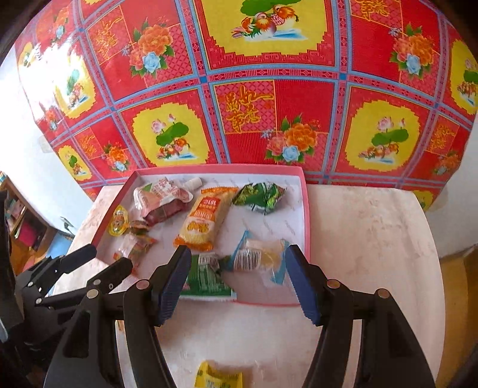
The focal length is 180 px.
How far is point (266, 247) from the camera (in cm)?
17.2
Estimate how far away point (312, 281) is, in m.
0.07
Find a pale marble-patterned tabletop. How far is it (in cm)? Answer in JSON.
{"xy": [367, 238], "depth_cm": 17.8}
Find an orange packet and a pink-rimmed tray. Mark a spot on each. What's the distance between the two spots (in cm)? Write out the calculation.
Orange packet: at (203, 222), depth ≈ 20.4 cm
Pink-rimmed tray: at (306, 209), depth ≈ 19.0 cm
Difference in the image plane ≈ 11.5 cm
Depth difference = 20.4 − 19.0 = 1.4 cm
Total distance = √(difference in the image plane² + depth difference²) = √(11.5² + 1.4²) = 11.6 cm
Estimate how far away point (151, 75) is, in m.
0.16
